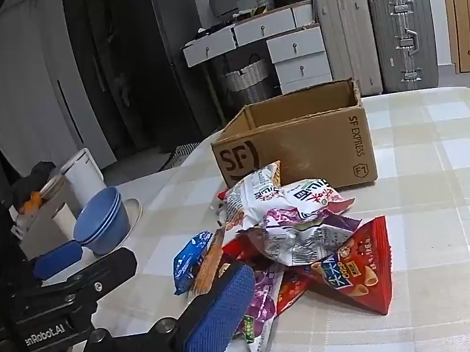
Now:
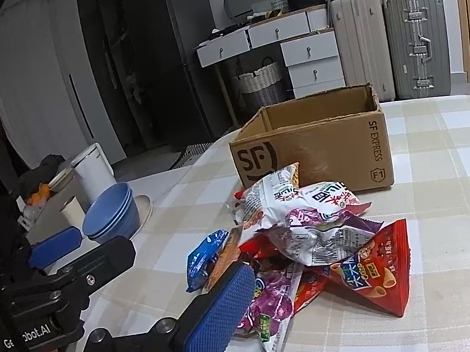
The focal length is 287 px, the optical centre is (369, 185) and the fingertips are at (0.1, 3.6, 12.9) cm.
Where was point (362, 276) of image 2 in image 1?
[343, 275]
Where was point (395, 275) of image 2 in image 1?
[376, 273]
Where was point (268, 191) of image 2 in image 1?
[249, 191]
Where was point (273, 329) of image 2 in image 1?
[257, 330]
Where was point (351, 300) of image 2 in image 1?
[335, 298]
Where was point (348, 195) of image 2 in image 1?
[330, 192]
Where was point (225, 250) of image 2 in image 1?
[210, 252]
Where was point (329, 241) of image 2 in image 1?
[308, 241]
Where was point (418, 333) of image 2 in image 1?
[404, 330]
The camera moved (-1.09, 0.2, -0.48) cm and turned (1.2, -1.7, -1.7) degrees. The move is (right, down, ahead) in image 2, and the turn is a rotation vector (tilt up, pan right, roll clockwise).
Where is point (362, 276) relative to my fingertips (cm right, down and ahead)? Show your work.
Match in image 1: (343, 275)
Lens distortion: too large to triangulate
Depth ≈ 24.1 cm
Right of the camera ≈ -0.7 cm
Down from the camera ≈ 7.9 cm
Offset = (right, down, depth) − fingertips = (-0.7, 7.9, 24.1) − (0.1, 3.6, 12.9) = (-0.8, 4.3, 11.2) cm
Between the fingers? no
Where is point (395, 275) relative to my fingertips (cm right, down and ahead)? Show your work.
Match in image 1: (376, 273)
Lens distortion: too large to triangulate
Depth ≈ 23.4 cm
Right of the camera ≈ 2.1 cm
Down from the camera ≈ 7.6 cm
Offset = (right, down, depth) − fingertips = (2.1, 7.6, 23.4) − (0.1, 3.6, 12.9) = (2.0, 4.0, 10.5) cm
Between the fingers? no
